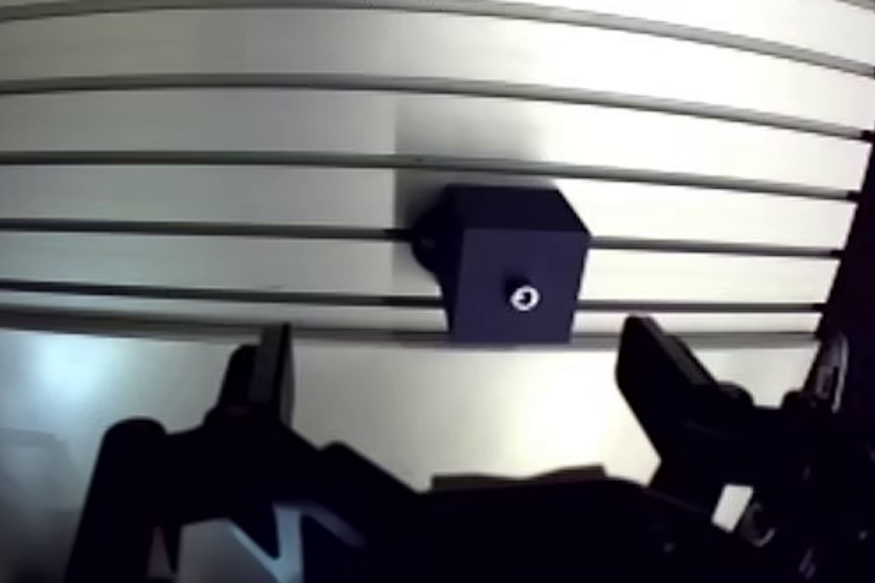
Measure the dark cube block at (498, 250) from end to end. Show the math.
Actual size: about 9.6 cm
Edge pixels: (496, 343), (500, 188)
Apparent size = sqrt((500 - 496)^2 + (343 - 188)^2) = 155 px
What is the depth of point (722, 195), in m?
0.42
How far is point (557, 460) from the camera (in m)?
0.52
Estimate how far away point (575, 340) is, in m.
0.48
